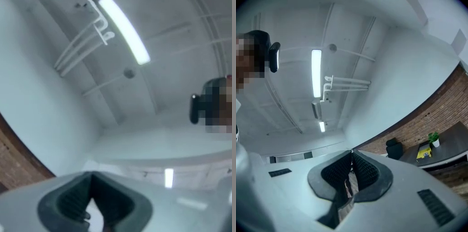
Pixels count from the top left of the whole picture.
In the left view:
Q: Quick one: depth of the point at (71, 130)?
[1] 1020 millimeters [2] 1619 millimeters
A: [2] 1619 millimeters
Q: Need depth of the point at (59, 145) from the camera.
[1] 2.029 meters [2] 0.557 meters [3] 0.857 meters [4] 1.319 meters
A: [4] 1.319 meters
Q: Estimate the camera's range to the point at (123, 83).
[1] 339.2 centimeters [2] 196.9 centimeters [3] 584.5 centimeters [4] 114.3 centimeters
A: [2] 196.9 centimeters
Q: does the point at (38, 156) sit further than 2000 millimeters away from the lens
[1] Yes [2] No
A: [2] No
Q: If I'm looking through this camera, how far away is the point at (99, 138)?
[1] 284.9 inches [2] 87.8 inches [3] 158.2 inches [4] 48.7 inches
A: [2] 87.8 inches
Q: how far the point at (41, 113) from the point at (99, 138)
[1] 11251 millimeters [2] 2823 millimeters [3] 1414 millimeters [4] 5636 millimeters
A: [3] 1414 millimeters
